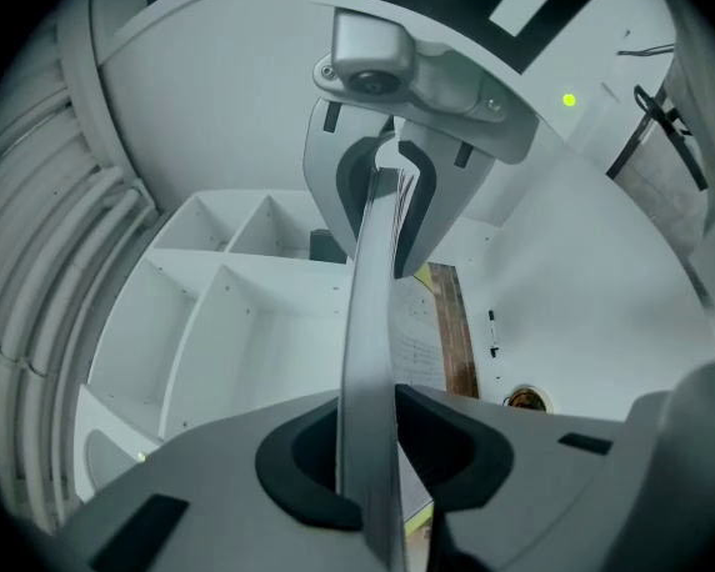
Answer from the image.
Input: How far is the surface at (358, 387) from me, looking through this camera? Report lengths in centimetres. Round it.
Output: roughly 8 cm
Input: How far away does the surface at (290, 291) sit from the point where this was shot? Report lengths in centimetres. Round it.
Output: roughly 49 cm
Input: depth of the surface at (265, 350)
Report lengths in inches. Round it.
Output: roughly 21 in
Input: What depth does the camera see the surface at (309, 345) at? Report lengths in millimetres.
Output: roughly 553 mm
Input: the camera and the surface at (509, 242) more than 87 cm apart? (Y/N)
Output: N
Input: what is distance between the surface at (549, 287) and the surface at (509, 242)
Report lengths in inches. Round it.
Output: roughly 9 in
